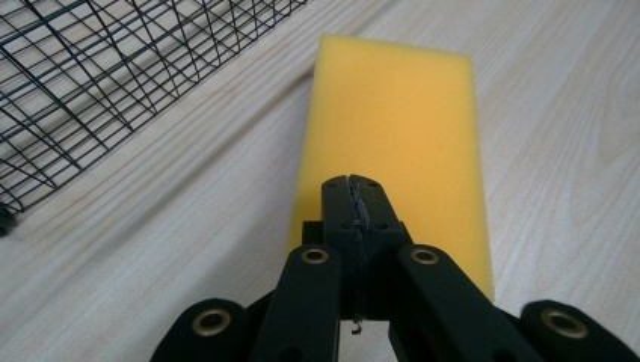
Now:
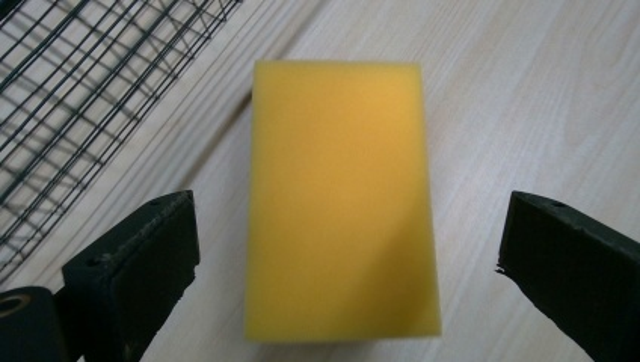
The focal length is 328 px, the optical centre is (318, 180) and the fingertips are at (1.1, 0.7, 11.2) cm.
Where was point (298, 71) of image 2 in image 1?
[360, 45]
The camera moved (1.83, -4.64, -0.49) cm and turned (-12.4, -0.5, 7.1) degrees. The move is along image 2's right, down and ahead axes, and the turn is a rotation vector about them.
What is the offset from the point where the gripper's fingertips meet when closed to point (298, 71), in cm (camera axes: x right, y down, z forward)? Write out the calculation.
In image 1: (360, 45)
Lens distortion: small
Corrected for the turn = (360, 45) rotated by (12.4, 0.5, -7.1) degrees = (344, -53)
Disparity in y = -53 - 71 = -124 px
Pixels from centre = -53 - 180 = -233 px
Depth = (focal length * move down - pixels from centre * move ahead) / disparity = (328 * (-4.64) - (-233) * (-0.49)) / (-124) = (-1521.92 - 114.17) / (-124) = -1636.09 / (-124) = 13.2 cm
Right of the camera = (x - centre x) * depth / focal length = (298 - 318) * 13.2 / 328 = -0.8 cm
Down from the camera = (y - centre y) * depth / focal length = (71 - 180) * 13.2 / 328 = -4.4 cm
From the fingertips = (right, down, depth) - fingertips = (-0.8, -4.4, 13.2) - (1.1, 0.7, 11.2) = (-1.9, -5.1, 2.0) cm
Would the fingertips close on that exact spot? no
